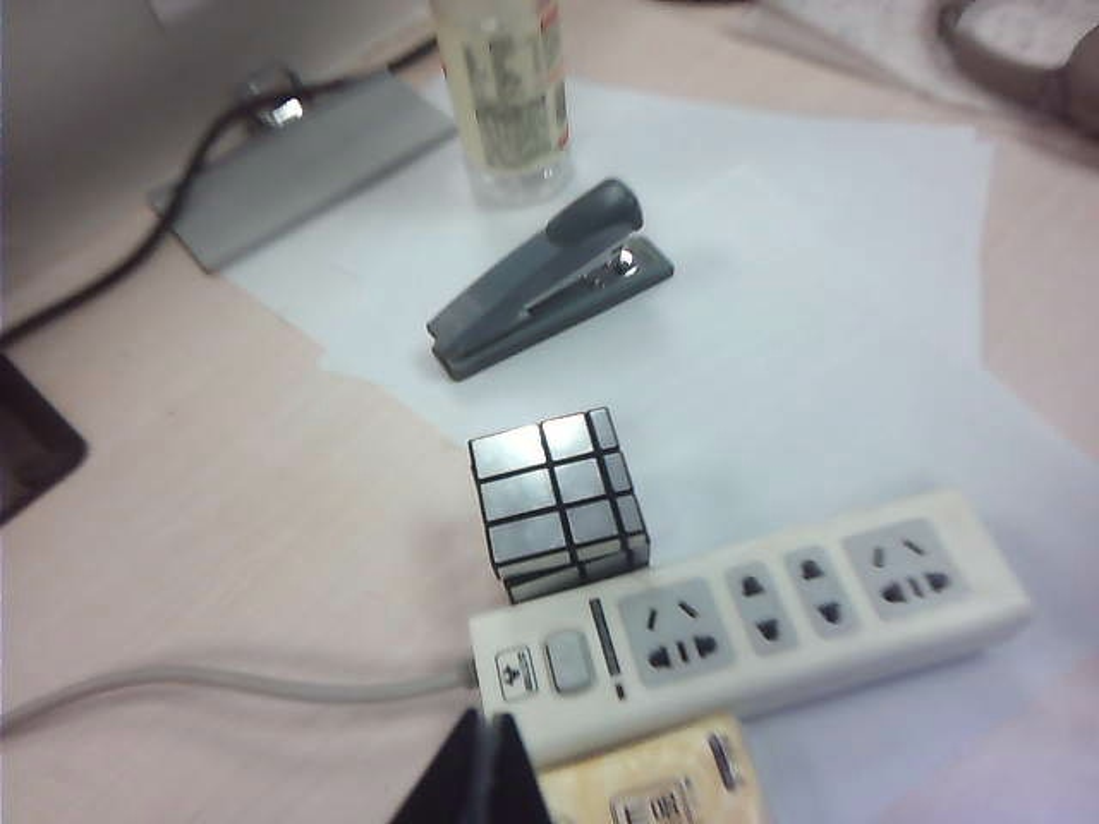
Operator: What gripper opening do I need for the grey stapler near (x=586, y=261)? Roughly is fine. Don't use digits.
Robot: five centimetres
Operator: Can you tell me which is farther away, the power strip near (x=752, y=627) or the grey stapler near (x=586, y=261)?
Robot: the grey stapler
Operator: Could you tell me whether the power strip near (x=752, y=627) would fit into a gap 3.6 centimetres wide?
Robot: no
Operator: How much does the grey stapler near (x=586, y=261) measure along its longest side? Roughly is fine. Don't use digits.
Robot: twelve centimetres
Operator: What's the end-to-end length of the power strip near (x=752, y=627)? Roughly is fine. Don't use digits.
Robot: nineteen centimetres
Operator: I'd like the distance from the camera to the button near (x=567, y=648). Roughly is fine. Don't use digits.
Robot: twenty-eight centimetres
